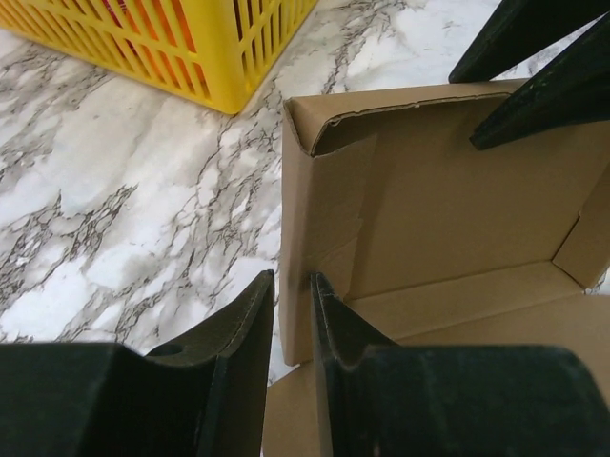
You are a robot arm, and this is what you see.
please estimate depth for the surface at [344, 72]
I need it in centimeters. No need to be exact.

About 33 cm

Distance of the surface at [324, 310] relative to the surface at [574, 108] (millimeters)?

About 109 mm

